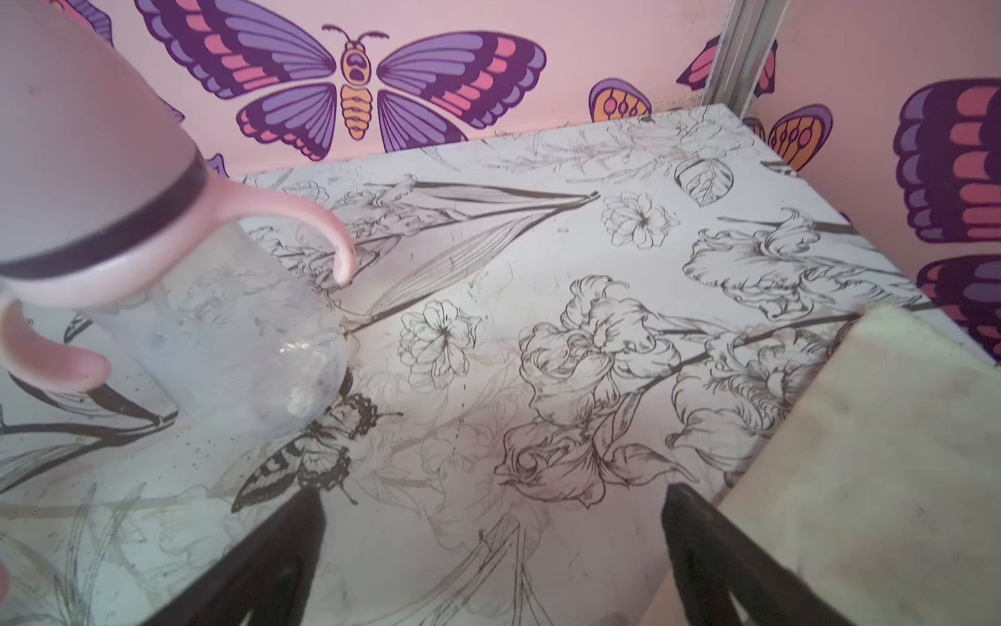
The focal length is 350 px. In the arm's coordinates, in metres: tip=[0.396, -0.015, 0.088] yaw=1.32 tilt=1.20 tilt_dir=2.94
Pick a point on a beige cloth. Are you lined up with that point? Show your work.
Beige cloth: at (877, 460)
Going straight down, the gripper lands at: (513, 562)
Error right in the picture ≈ 0.161 m
Error up in the picture ≈ 0.033 m
Picture right, in the arm's axes = (cos(yaw), sin(yaw)) = (cos(1.32), sin(1.32)) = (0.248, 0.969)
Picture up, in the arm's axes = (-sin(yaw), cos(yaw)) = (-0.969, 0.248)
Move = error right × picture right + error up × picture up = 0.161 × (0.248, 0.969) + 0.033 × (-0.969, 0.248) = (0.008, 0.164) m
New position = tip + move = (0.396, -0.015) + (0.008, 0.164) = (0.404, 0.149) m
Distance to move = √(0.008² + 0.164²) = 0.164 m
Lined up (within 0.02 m)? 0.164 ≥ 0.02, so no
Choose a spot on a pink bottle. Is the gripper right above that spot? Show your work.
Pink bottle: at (162, 272)
Going straight down, the gripper lands at: (513, 562)
Error right in the picture ≈ -0.106 m
Error up in the picture ≈ 0.059 m
Picture right, in the arm's axes = (cos(yaw), sin(yaw)) = (cos(1.32), sin(1.32)) = (0.248, 0.969)
Picture up, in the arm's axes = (-sin(yaw), cos(yaw)) = (-0.969, 0.248)
Move = error right × picture right + error up × picture up = -0.106 × (0.248, 0.969) + 0.059 × (-0.969, 0.248) = (-0.083, -0.088) m
New position = tip + move = (0.396, -0.015) + (-0.083, -0.088) = (0.313, -0.103) m
Distance to move = √((-0.083)² + (-0.088)²) = 0.121 m
Lined up (within 0.02 m)? 0.121 ≥ 0.02, so no
